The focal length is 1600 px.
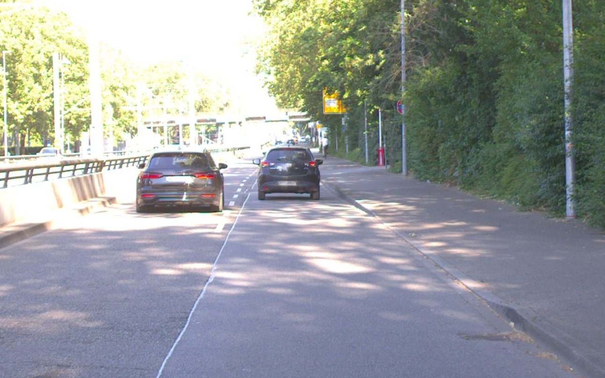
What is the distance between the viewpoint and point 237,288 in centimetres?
1750

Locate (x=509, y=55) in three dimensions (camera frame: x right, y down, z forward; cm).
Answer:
(433, -278, 3334)

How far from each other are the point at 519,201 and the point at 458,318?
19.1 meters

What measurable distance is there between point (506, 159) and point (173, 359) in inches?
1015

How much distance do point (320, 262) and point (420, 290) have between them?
3.89 metres

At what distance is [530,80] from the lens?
3359 cm

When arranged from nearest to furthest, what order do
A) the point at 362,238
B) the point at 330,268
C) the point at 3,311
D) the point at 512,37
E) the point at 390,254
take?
the point at 3,311 < the point at 330,268 < the point at 390,254 < the point at 362,238 < the point at 512,37

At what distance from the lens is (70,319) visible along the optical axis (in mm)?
14106

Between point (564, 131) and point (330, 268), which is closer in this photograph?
point (330, 268)

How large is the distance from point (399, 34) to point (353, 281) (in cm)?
4014

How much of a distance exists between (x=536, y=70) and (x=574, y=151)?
7.13 metres

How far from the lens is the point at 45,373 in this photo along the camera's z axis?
10.7 meters

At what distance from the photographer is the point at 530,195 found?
3276 cm

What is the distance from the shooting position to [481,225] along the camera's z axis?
27632 mm

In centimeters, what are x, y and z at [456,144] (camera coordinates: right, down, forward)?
(460, -131, 4775)

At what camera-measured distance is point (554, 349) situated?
481 inches

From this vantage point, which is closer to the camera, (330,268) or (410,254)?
(330,268)

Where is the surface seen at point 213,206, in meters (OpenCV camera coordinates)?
(-1.90, 0.37, 34.20)

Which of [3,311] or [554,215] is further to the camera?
[554,215]

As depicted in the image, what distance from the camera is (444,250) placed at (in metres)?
23.0

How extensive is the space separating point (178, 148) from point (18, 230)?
10.0 meters

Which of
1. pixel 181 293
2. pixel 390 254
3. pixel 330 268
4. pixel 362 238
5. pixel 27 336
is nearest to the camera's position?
pixel 27 336

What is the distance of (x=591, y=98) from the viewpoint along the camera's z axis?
80.5 ft
